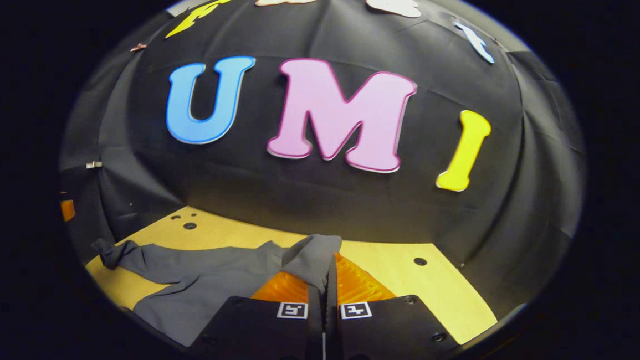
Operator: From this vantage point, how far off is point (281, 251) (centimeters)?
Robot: 49.3 cm
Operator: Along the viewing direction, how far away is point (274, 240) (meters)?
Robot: 0.554 m
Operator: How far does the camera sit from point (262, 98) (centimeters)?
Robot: 40.2 cm
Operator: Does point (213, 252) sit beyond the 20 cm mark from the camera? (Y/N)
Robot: Y
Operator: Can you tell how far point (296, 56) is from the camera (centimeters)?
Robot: 35.8 cm
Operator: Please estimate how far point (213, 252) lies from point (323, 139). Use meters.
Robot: 0.480 m
